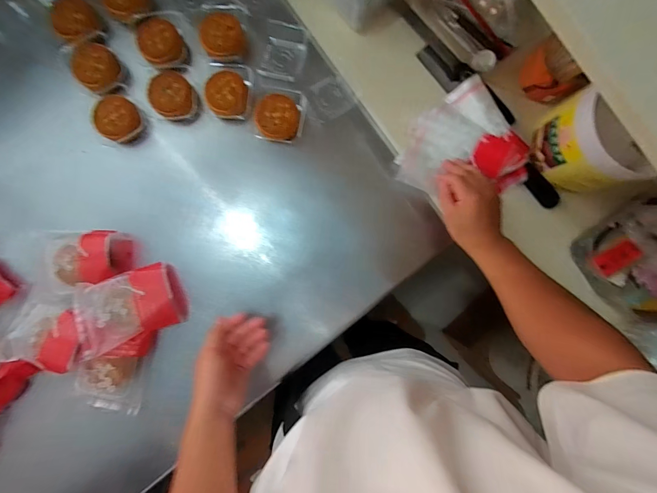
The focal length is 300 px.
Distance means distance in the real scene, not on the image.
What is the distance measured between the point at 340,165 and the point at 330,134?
53 mm

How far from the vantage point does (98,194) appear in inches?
19.60

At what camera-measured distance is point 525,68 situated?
46.4 centimetres

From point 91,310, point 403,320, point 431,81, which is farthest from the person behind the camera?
point 403,320

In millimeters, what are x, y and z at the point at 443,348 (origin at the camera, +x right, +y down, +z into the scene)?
(486, 431, 1287)

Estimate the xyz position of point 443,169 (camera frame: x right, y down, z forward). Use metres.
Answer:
(0.173, -0.116, 0.455)

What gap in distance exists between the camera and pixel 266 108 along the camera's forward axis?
46.6cm

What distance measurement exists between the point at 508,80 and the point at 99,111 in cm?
63.4

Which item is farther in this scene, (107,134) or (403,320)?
(403,320)

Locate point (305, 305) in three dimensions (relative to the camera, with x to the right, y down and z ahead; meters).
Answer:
(-0.039, 0.097, 0.499)

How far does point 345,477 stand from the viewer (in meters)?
0.239

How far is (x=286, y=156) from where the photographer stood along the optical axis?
495 mm

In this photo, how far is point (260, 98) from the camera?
18.34 inches

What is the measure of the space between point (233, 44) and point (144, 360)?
50.6 centimetres

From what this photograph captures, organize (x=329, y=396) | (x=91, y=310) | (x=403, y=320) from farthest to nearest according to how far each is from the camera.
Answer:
1. (x=403, y=320)
2. (x=91, y=310)
3. (x=329, y=396)

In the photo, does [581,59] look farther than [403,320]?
No

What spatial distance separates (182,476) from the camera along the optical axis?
0.326 m

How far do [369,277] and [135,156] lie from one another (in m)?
0.437

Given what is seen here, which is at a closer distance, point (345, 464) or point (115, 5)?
point (345, 464)

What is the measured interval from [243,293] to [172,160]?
25.2 centimetres

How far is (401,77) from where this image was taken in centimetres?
49.5

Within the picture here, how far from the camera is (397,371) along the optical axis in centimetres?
40.3

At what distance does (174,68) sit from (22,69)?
1.084 feet
